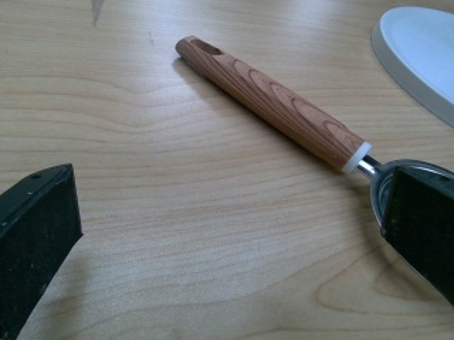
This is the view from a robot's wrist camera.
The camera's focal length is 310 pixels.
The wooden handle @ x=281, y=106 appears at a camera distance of 156 mm.
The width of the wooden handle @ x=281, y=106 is 19 mm.
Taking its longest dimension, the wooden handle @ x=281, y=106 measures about 119 mm.
